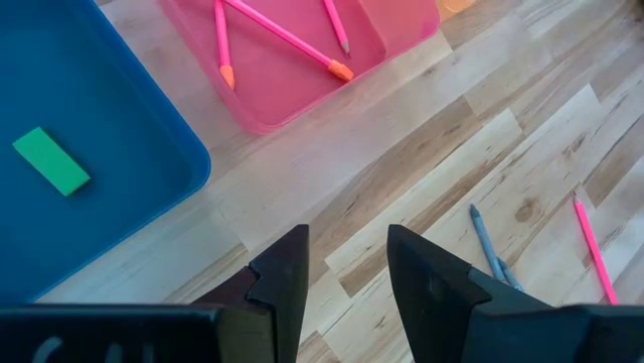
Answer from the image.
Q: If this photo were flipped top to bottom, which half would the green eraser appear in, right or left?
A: left
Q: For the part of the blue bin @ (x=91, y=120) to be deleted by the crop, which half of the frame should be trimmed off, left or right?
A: left
